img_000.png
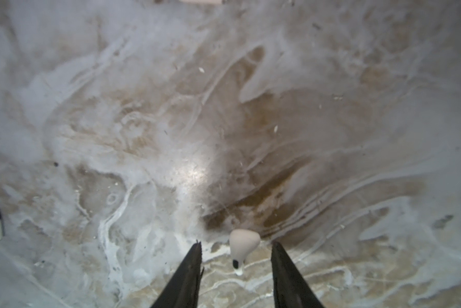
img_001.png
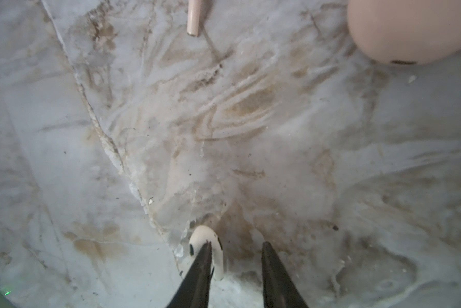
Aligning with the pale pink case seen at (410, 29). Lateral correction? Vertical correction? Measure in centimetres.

Right by 6.5 cm / up by 9.7 cm.

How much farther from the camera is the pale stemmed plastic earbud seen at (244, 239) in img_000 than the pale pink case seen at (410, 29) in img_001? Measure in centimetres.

3.8 cm.

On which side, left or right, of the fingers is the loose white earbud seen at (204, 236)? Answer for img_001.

Left.

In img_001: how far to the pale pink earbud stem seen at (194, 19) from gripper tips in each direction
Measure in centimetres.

Left by 2.2 cm / up by 10.6 cm / forward by 5.4 cm.

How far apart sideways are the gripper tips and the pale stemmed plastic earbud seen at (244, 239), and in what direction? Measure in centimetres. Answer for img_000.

Right by 0.6 cm.

